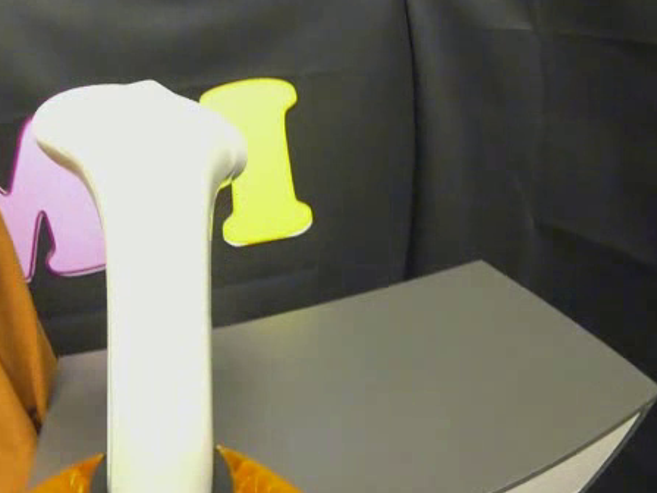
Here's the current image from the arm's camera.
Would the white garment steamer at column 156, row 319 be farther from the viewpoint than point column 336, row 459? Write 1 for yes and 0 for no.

0

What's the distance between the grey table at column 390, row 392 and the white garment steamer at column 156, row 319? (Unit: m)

Somewhere around 0.332 meters.

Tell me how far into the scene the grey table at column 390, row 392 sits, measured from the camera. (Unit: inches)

About 15.9 inches from the camera.

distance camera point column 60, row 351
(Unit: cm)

Close to 75.5 centimeters.

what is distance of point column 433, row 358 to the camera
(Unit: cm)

It's 44.4 centimeters away.

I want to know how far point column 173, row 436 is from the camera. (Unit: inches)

Depth: 4.1 inches.

